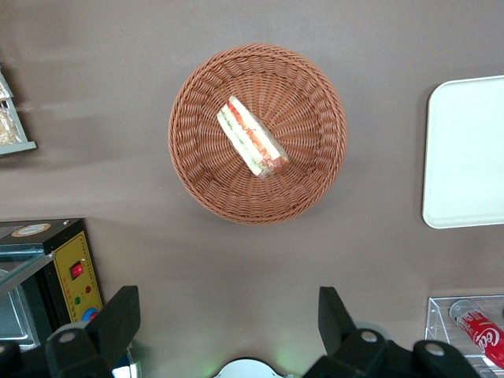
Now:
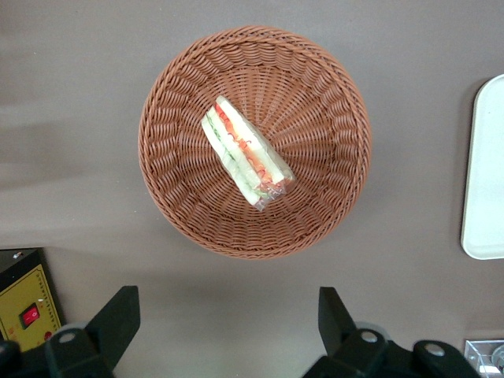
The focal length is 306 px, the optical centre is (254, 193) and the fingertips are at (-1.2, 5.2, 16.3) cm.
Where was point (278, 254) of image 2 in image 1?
[275, 220]
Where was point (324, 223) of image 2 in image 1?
[311, 195]
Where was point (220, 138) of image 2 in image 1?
[232, 127]
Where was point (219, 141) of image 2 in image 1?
[231, 129]
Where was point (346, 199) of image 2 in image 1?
[328, 176]
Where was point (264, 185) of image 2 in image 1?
[266, 160]
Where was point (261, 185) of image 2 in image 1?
[263, 160]
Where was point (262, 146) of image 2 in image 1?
[264, 133]
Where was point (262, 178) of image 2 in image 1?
[264, 155]
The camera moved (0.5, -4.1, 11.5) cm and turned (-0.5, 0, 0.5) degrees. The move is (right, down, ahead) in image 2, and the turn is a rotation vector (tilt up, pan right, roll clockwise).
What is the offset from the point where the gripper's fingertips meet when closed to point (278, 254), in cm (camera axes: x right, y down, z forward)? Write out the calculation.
Same point in image 1: (275, 220)
Lens distortion: small
Without the rotation = (275, 220) rotated by (0.5, 0, -0.5) degrees = (275, 217)
Parallax in y = 217 - 254 = -37 px
Pixels from centre = 217 - 193 = 24 px
Depth = (focal length * move down - pixels from centre * move ahead) / parallax = (306 * (-4.1) - 24 * 11.5) / (-37) = (-1254.6 - 276) / (-37) = -1530.6 / (-37) = 41.4 cm
Right of the camera = (x - centre x) * depth / focal length = (278 - 254) * 41.4 / 306 = 3.2 cm
Down from the camera = (y - centre y) * depth / focal length = (254 - 193) * 41.4 / 306 = 8.3 cm
Offset = (right, down, depth) - fingertips = (3.2, 8.3, 41.4) - (-1.2, 5.2, 16.3) = (4.4, 3.1, 25.1) cm
Would the fingertips close on that exact spot? no
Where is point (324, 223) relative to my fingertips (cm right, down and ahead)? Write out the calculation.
Same point in image 1: (311, 195)
Lens distortion: small
Without the rotation = (311, 195) rotated by (0.5, 0, -0.5) degrees = (311, 192)
Parallax in y = 192 - 223 = -31 px
Pixels from centre = 192 - 193 = -1 px
Depth = (focal length * move down - pixels from centre * move ahead) / parallax = (306 * (-4.1) - (-1) * 11.5) / (-31) = (-1254.6 - (-11.5)) / (-31) = -1243.1 / (-31) = 40.1 cm
Right of the camera = (x - centre x) * depth / focal length = (324 - 254) * 40.1 / 306 = 9.2 cm
Down from the camera = (y - centre y) * depth / focal length = (223 - 193) * 40.1 / 306 = 3.9 cm
Offset = (right, down, depth) - fingertips = (9.2, 3.9, 40.1) - (-1.2, 5.2, 16.3) = (10.4, -1.3, 23.8) cm
Would the fingertips close on that exact spot? no
